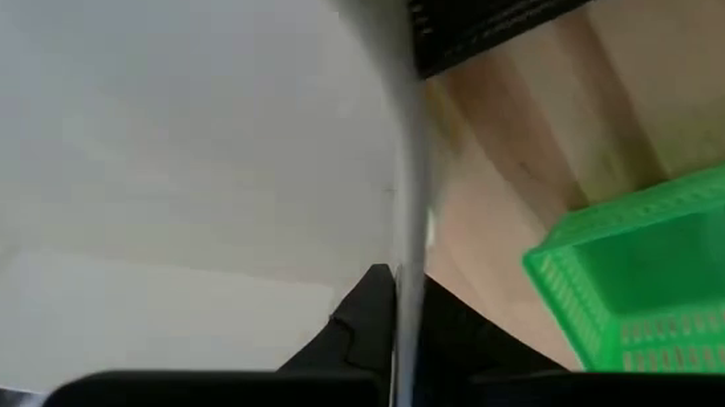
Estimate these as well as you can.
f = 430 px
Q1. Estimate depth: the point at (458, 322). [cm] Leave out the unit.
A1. 7.3

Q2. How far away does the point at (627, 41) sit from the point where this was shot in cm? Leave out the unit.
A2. 22.6

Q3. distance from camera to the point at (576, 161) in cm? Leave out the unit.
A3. 26.7

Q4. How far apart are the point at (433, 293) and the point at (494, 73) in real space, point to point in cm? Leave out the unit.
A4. 21.3

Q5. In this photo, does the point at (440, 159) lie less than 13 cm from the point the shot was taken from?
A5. no

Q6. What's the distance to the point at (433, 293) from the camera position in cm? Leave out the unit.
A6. 8.6

